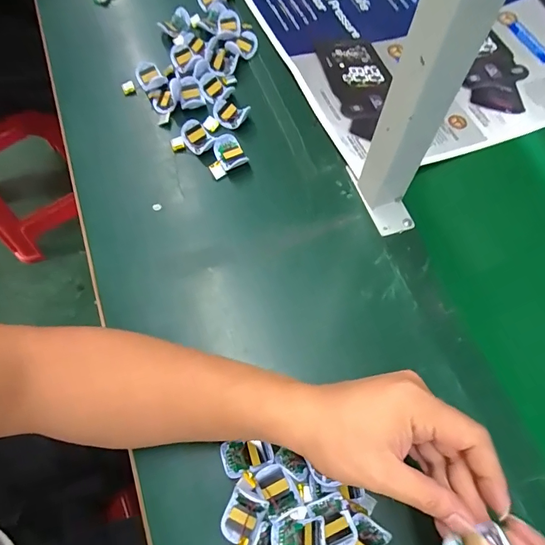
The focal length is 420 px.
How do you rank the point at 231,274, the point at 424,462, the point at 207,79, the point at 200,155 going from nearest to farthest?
the point at 424,462
the point at 231,274
the point at 200,155
the point at 207,79

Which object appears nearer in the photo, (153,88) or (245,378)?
(245,378)

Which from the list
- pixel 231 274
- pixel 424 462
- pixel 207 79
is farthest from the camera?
pixel 207 79

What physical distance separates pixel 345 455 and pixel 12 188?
166.0 centimetres

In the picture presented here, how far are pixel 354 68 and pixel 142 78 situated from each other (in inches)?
10.77

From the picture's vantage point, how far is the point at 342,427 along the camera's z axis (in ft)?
0.863

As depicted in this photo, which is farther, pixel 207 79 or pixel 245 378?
pixel 207 79

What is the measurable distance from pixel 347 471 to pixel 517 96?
0.532 m

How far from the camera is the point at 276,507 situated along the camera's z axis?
322 millimetres

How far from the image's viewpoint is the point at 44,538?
0.397m

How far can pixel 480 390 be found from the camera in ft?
1.230

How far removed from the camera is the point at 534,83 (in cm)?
57.2

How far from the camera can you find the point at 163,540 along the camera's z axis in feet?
1.115

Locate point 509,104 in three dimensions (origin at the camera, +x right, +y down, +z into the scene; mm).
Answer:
(298, -209, 553)

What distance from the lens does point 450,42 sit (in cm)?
28.5

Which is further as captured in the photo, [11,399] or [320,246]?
[320,246]

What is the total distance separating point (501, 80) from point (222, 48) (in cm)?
36.7

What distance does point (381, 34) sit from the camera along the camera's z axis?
0.596 m

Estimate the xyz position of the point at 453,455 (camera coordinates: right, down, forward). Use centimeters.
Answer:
(11.7, 11.9, 26.4)

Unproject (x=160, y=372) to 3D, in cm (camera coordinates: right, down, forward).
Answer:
(-8.5, 7.6, 30.7)

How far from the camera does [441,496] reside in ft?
0.816

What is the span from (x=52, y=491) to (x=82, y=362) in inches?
10.54

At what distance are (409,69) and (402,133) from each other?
0.164 ft
